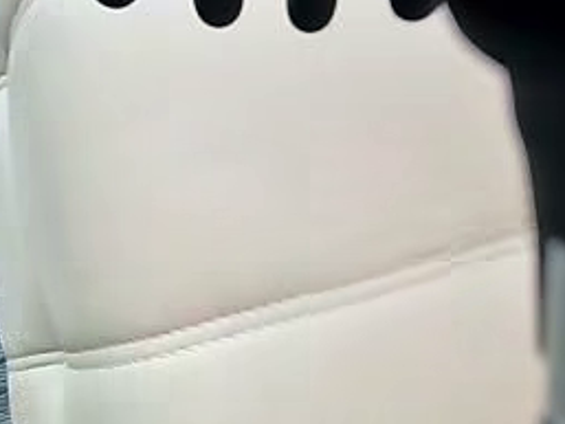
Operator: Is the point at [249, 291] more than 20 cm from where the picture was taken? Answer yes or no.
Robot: yes
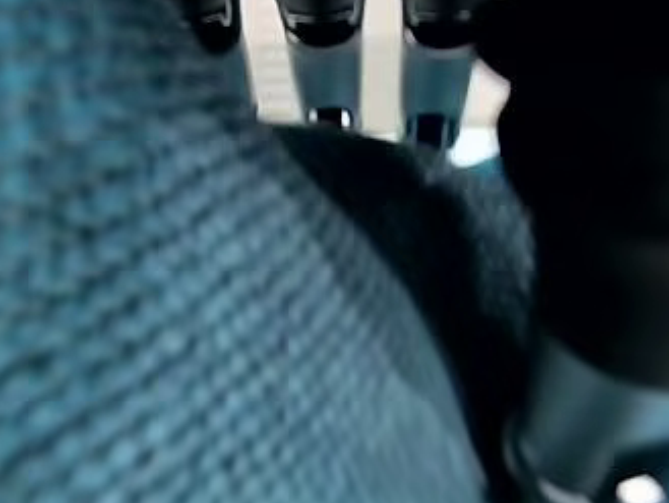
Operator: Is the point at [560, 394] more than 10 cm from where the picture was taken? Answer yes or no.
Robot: no
